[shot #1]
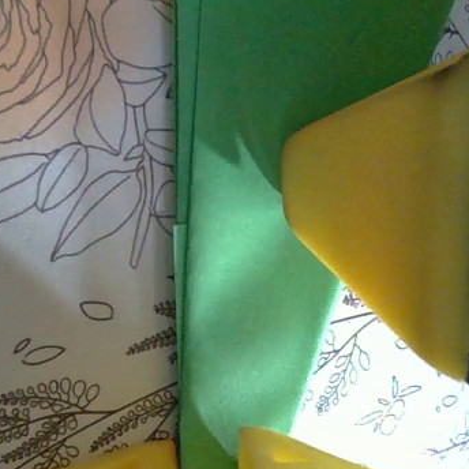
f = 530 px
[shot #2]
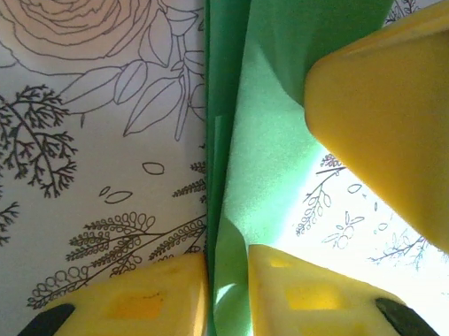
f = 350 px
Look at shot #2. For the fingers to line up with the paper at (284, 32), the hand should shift 1.5 cm to the right.
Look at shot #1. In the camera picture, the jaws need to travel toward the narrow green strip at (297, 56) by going up.
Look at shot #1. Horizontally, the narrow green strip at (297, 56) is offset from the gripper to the right.
